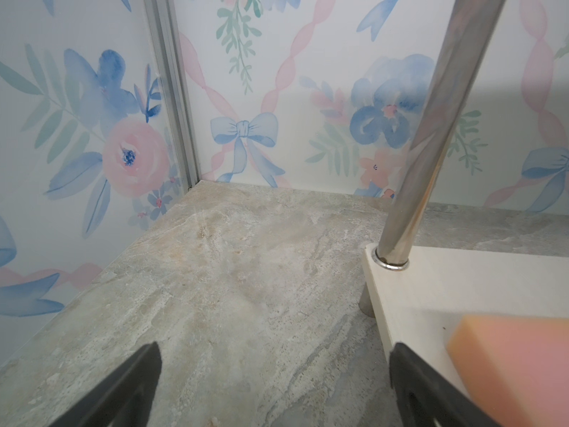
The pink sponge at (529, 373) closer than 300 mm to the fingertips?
yes
